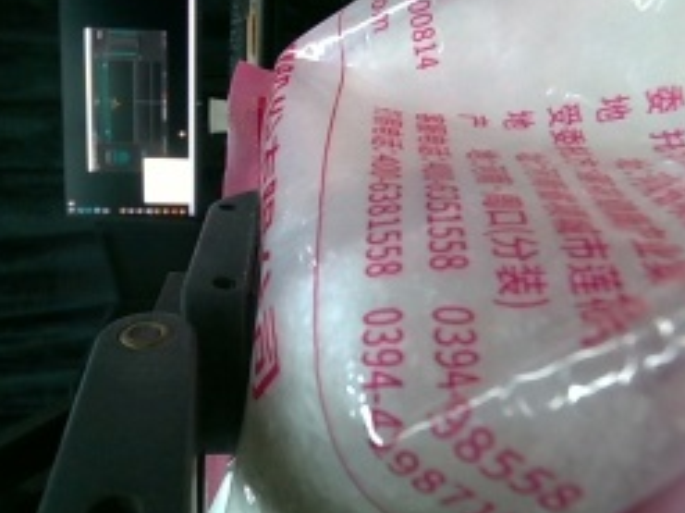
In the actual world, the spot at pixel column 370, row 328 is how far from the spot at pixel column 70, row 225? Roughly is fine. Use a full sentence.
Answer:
The vector from the spot at pixel column 370, row 328 to the spot at pixel column 70, row 225 has a length of 307 cm.
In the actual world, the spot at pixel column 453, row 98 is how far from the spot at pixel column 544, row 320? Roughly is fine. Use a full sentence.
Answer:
The vector from the spot at pixel column 453, row 98 to the spot at pixel column 544, row 320 has a length of 9 cm.
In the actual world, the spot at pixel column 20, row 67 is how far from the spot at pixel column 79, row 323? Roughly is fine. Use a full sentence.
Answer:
The vector from the spot at pixel column 20, row 67 to the spot at pixel column 79, row 323 has a length of 126 cm.
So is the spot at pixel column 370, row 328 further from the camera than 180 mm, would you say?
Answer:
no
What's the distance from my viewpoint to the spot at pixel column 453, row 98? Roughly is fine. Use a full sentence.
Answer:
The camera is separated from the spot at pixel column 453, row 98 by 15 cm.
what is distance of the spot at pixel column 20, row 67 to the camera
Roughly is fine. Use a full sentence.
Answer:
The spot at pixel column 20, row 67 sits 260 cm from the camera.
